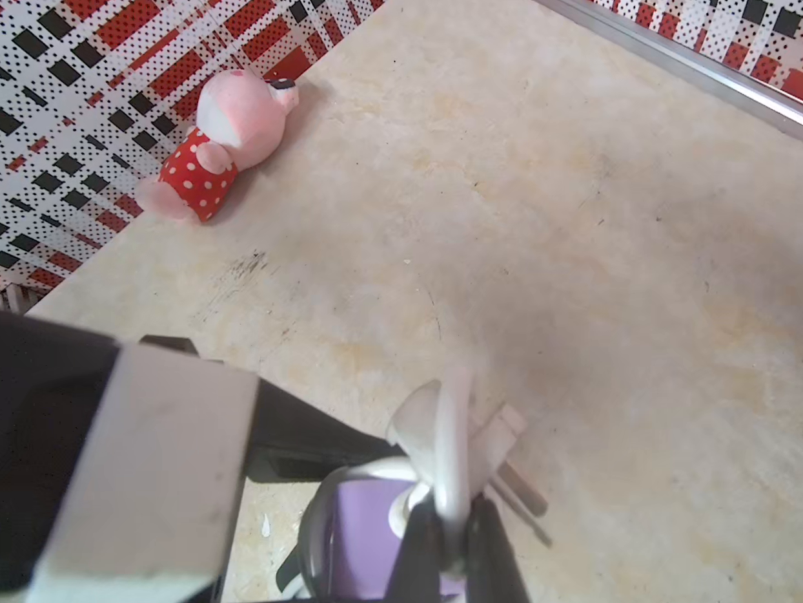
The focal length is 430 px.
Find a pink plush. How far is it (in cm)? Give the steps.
Location: (245, 107)
Opposite edges: (171, 217), (263, 81)
Size in pixels = √((263 − 171)² + (217 − 81)²) = 164 px
Physical size ≈ 17.2 cm
Depth = focal length × physical size ÷ size in pixels = 430 × 17.2 ÷ 164 = 45.1 cm
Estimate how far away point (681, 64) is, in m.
0.450
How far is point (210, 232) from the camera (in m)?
0.515
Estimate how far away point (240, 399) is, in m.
0.068
